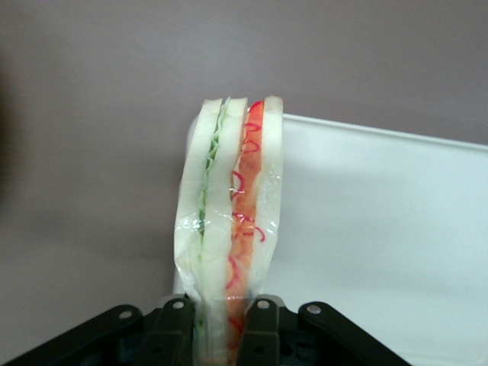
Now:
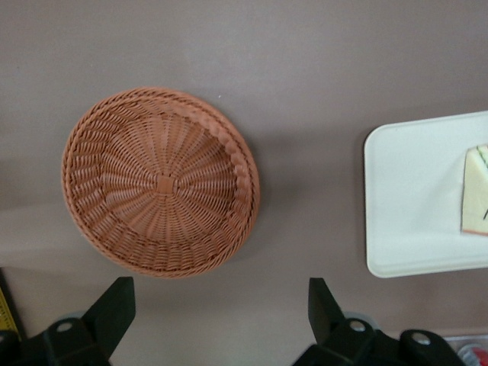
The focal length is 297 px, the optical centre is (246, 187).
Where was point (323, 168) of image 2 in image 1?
[123, 152]
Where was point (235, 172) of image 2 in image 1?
out of view
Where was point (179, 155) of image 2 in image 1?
out of view
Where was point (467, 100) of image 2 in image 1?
[362, 107]
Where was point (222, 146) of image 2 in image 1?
out of view
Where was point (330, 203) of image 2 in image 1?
[128, 215]
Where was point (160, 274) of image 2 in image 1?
out of view
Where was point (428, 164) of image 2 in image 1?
[290, 192]
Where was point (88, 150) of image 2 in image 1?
out of view
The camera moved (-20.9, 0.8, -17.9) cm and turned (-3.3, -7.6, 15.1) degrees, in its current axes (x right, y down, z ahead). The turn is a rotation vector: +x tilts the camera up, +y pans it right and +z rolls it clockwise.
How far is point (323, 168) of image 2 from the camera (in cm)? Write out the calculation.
In image 1: (123, 152)
Lens distortion: small
With the camera's turn undone = (123, 152) rotated by (3.3, 7.6, -15.1) degrees = (159, 164)
Disparity in x = 159 − 323 = -164 px
Pixels from centre = 159 − 246 = -87 px
Depth = (focal length × move right − pixels from centre × move ahead) ÷ disparity = (297 × (-20.9) − (-87) × (-17.9)) ÷ (-164) = (-6207.3 − 1557.3) ÷ (-164) = -7764.6 ÷ (-164) = 47.3 cm
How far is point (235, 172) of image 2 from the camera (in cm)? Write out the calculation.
In image 1: out of view, so can't triangulate
Depth by eye ≈ 45.6 cm
